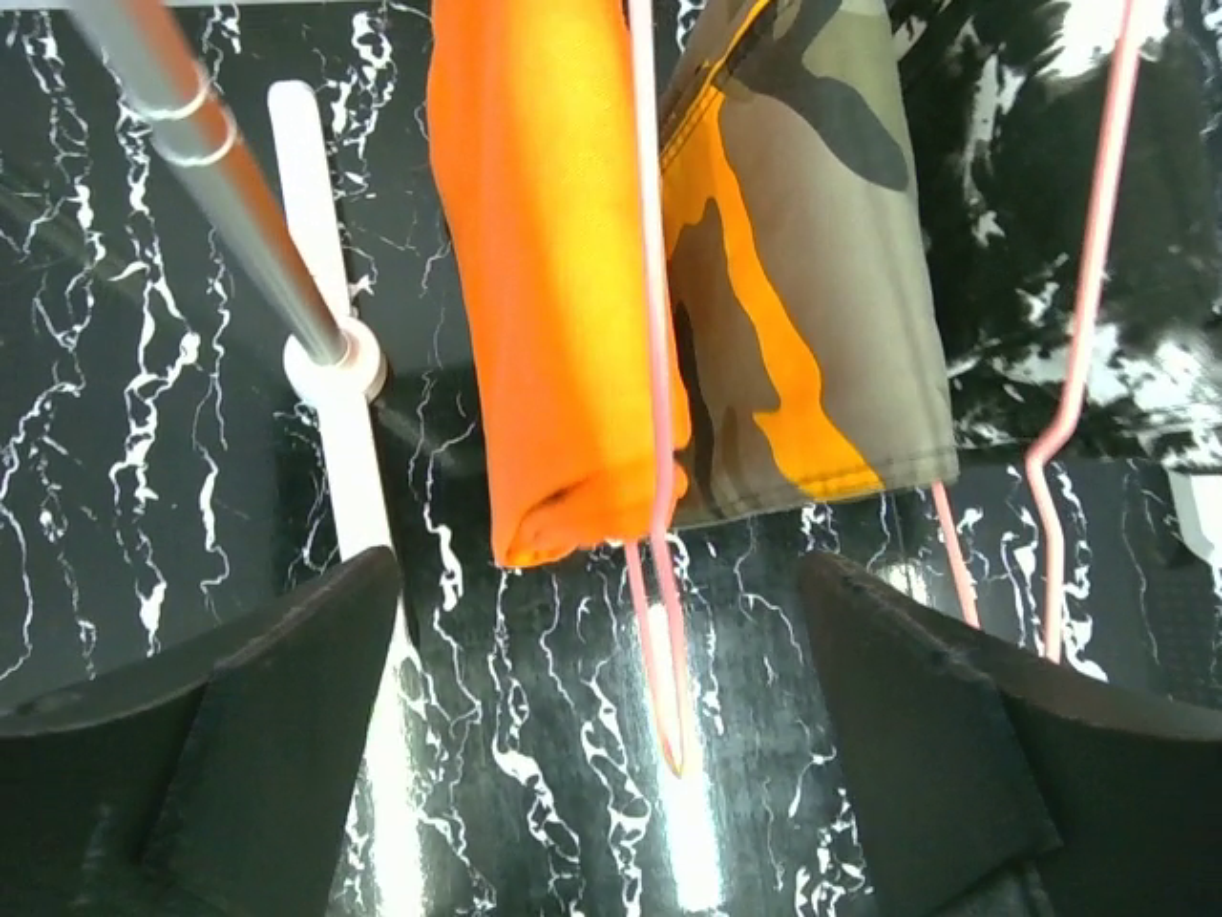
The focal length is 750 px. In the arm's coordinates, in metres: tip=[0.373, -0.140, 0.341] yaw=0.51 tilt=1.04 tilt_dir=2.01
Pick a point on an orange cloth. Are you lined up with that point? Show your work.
Orange cloth: at (531, 132)
Where the gripper would land if it went straight down: (544, 583)
Error right in the picture ≈ -0.017 m
Error up in the picture ≈ 0.148 m
Picture right, in the arm's axes = (cos(yaw), sin(yaw)) = (cos(0.51), sin(0.51)) = (0.873, 0.488)
Picture up, in the arm's axes = (-sin(yaw), cos(yaw)) = (-0.488, 0.873)
Move = error right · picture right + error up · picture up = -0.017 · (0.873, 0.488) + 0.148 · (-0.488, 0.873) = (-0.087, 0.121) m
Target = tip + move = (0.373, -0.140) + (-0.087, 0.121) = (0.286, -0.019) m
Length of the move = √((-0.087)² + 0.121²) = 0.149 m
Lined up (within 0.02 m)? 0.149 ≥ 0.02, so no
